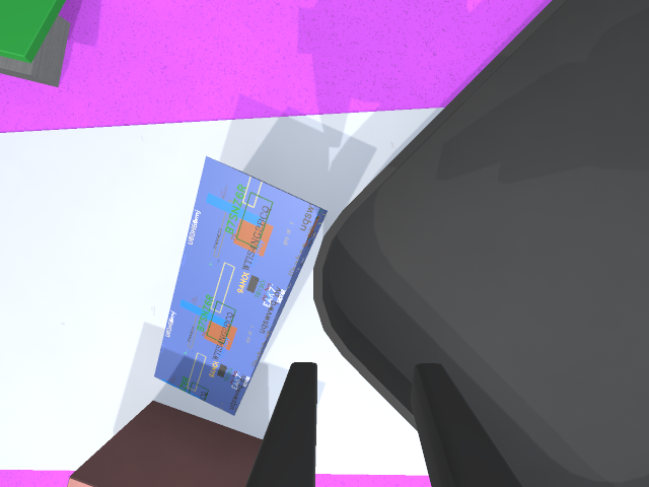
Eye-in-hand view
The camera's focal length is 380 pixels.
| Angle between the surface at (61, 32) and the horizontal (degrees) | 90 |
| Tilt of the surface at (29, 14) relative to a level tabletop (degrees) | 19 |
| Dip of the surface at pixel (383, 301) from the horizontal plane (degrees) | 0 |
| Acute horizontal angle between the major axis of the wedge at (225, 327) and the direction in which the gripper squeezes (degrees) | 66 |
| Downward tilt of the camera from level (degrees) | 84 |
